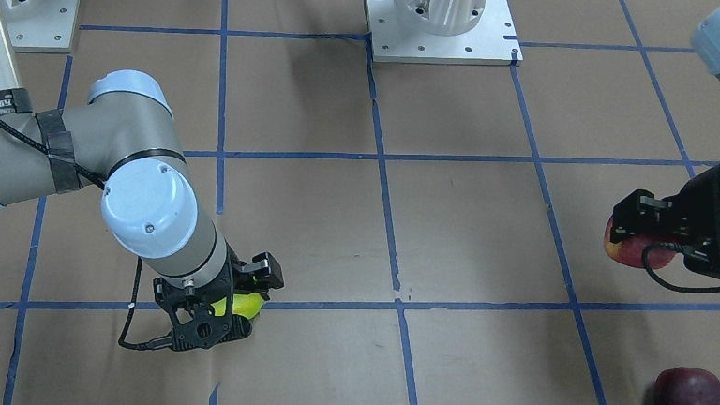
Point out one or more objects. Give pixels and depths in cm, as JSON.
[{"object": "dark red apple", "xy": [692, 401], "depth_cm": 75.1}]
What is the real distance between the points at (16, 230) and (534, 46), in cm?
87.7
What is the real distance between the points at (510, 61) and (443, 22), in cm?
12.9
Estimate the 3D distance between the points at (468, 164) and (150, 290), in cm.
50.4
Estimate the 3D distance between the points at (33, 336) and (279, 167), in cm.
40.9
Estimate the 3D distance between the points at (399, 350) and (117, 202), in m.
0.448
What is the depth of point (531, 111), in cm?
103.9
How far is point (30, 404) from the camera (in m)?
0.778
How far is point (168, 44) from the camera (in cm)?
107.2
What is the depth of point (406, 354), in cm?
83.1
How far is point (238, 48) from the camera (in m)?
1.080
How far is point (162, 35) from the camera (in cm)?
108.4
